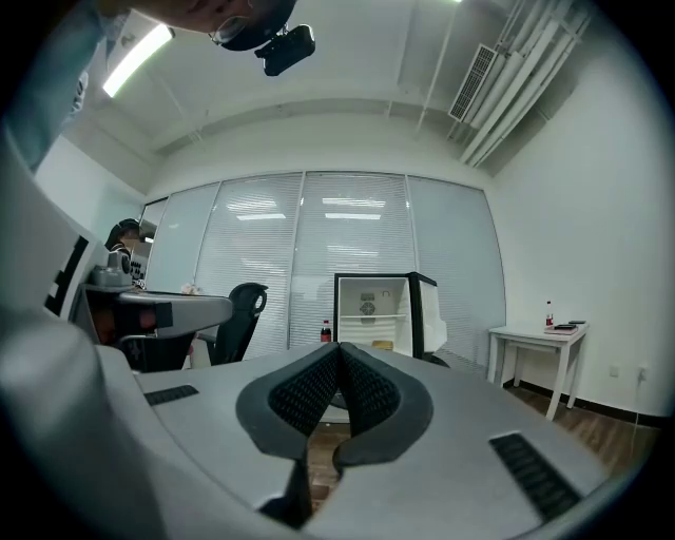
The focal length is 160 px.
Operator: Where in the image can you see the fridge? If something is missing from the image, reply "NOT_FOUND".
Robot: (374, 313)
Operator: Give me the range from the camera to pixel (236, 172). Give it in meters.
Robot: roughly 1.57m
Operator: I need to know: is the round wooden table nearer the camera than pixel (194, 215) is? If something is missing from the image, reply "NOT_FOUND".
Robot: NOT_FOUND
Operator: As seen in the photo, which lies farther from the camera: pixel (471, 278) or pixel (393, 129)?
Robot: pixel (393, 129)
